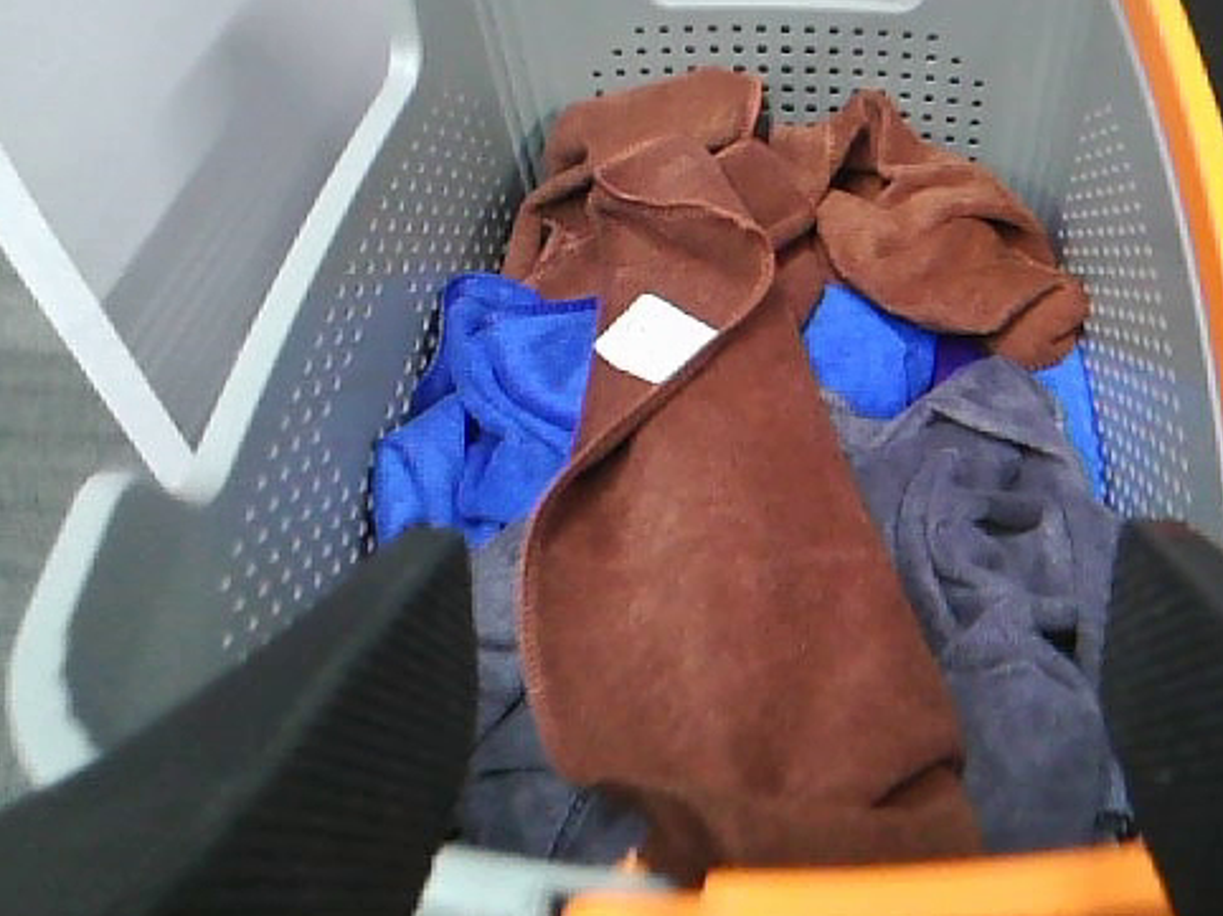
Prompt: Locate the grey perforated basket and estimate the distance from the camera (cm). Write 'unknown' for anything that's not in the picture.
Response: <483, 8>, 49 centimeters

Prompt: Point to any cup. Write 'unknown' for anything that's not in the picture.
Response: unknown

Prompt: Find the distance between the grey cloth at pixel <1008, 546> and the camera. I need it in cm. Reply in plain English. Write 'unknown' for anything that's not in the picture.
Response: Somewhere near 39 centimeters.

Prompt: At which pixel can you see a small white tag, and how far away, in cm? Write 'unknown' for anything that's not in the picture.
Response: <655, 341>, 41 centimeters

